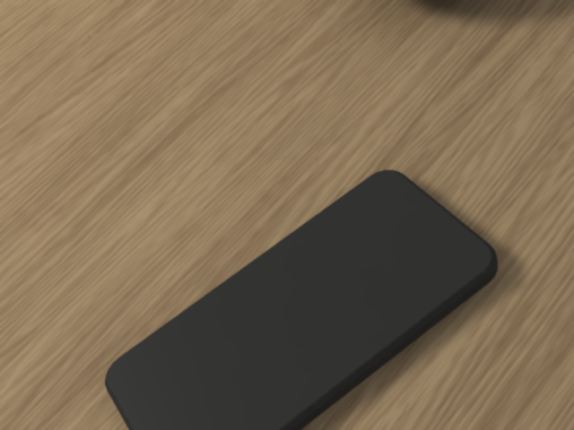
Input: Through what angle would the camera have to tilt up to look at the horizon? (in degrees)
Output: Around 48 degrees
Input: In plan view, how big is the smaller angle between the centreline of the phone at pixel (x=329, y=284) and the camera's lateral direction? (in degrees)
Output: Around 34 degrees
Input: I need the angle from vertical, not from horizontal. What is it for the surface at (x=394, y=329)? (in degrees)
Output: Around 90 degrees
